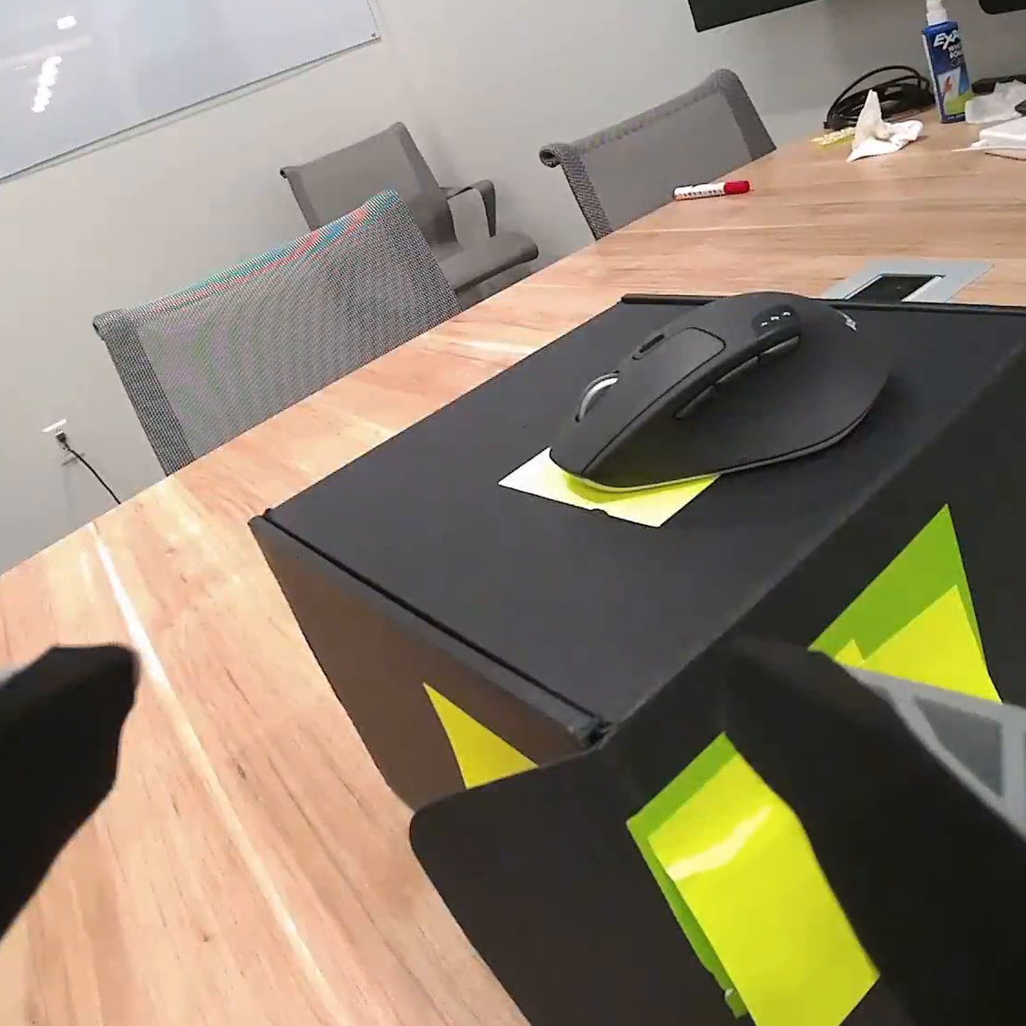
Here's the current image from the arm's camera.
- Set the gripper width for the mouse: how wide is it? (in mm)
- 54 mm
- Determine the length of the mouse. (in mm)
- 92 mm
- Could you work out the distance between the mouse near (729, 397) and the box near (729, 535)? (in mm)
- 52 mm
